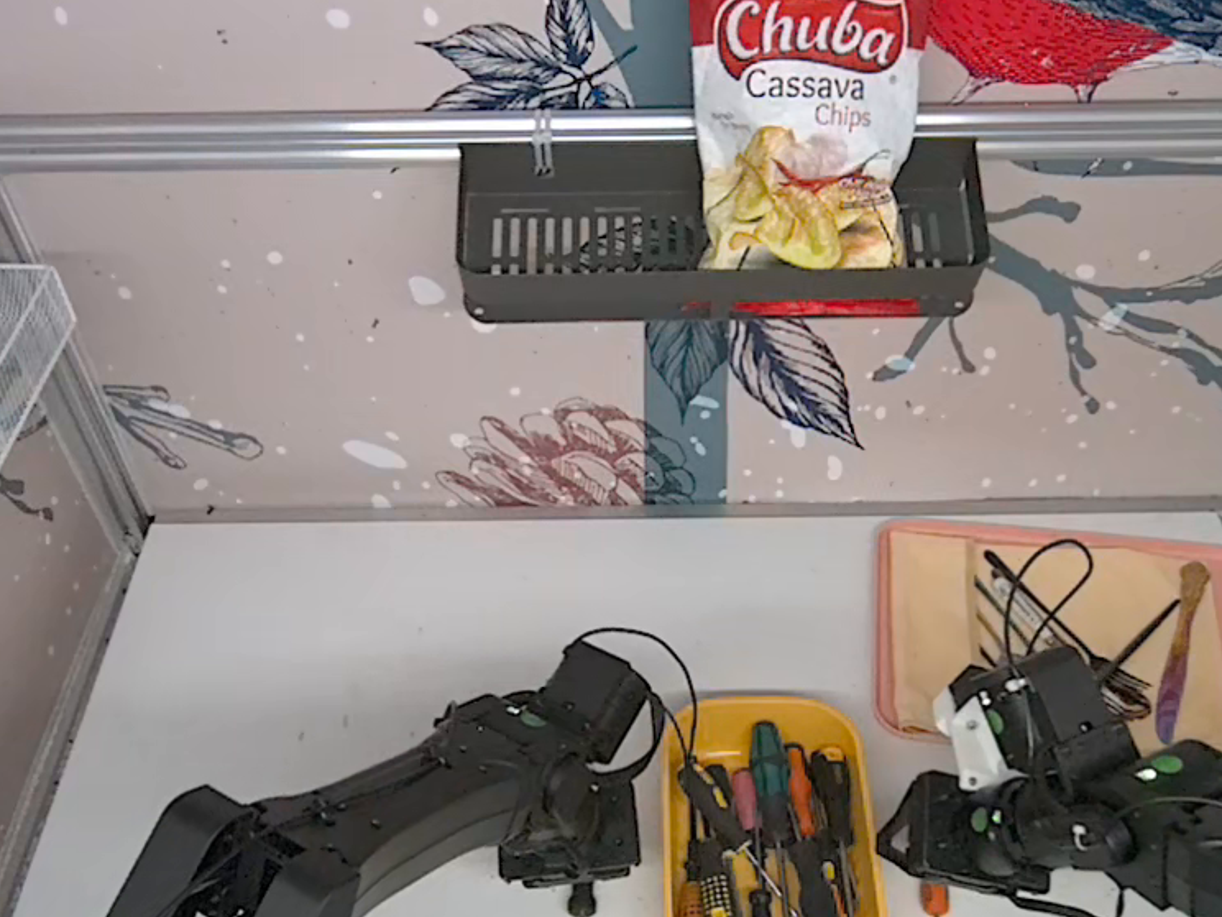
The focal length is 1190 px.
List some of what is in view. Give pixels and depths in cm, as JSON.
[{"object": "wooden handled knife", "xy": [1196, 574], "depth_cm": 116.4}]
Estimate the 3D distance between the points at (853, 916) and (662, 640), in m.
0.281
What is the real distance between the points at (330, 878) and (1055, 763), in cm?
39.8
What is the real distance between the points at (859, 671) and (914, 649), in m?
0.056
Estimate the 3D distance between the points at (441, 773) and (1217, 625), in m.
0.824
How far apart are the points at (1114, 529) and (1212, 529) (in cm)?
10.4
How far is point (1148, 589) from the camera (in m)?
1.163
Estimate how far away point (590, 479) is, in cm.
125.9
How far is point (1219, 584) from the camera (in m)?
1.163
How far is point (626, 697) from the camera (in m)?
0.793
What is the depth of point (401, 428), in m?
1.217
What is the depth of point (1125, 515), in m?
1.242
